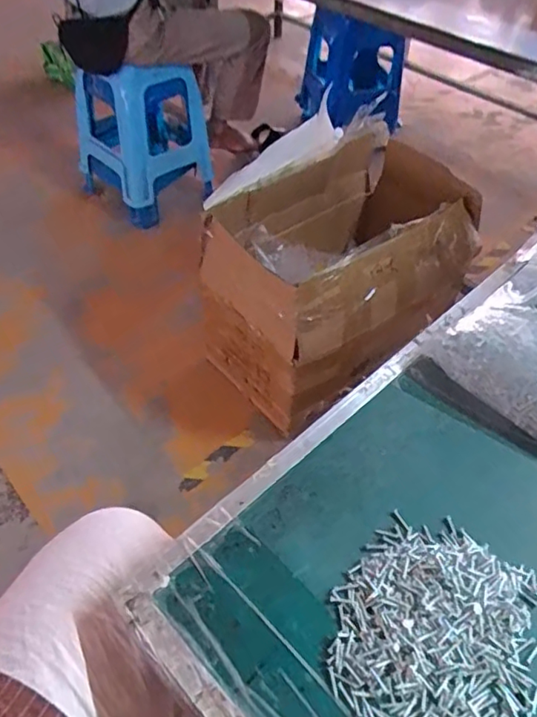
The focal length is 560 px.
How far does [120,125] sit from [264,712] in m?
1.891

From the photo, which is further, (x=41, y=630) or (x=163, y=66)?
(x=163, y=66)

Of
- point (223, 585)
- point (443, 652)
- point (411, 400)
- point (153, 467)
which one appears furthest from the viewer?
point (153, 467)

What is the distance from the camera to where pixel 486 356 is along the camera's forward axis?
1.917 feet

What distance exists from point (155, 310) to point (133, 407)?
0.282 metres

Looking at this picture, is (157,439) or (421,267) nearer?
(421,267)

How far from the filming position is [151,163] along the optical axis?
198.2 centimetres

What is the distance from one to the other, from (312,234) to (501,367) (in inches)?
44.23

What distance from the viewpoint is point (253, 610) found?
17.49 inches

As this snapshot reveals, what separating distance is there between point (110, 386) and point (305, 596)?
1.267 m

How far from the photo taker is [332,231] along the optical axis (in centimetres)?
167.5

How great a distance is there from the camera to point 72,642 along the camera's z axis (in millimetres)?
450

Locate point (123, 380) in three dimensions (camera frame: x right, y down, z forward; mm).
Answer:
(-418, 63, 1619)

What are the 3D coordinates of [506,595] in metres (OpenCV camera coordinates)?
(0.188, 0.186, 0.442)

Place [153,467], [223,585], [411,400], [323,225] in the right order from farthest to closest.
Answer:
1. [323,225]
2. [153,467]
3. [411,400]
4. [223,585]

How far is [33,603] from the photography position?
18.53 inches

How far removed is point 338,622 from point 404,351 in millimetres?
316

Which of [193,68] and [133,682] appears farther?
[193,68]

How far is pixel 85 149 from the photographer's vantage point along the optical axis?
80.03 inches

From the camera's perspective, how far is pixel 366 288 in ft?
4.011

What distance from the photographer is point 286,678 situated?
0.409 metres

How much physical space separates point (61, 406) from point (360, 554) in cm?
124.1

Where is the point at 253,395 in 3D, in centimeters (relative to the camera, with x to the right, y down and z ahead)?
(-4.0, 9.6, 147.0)
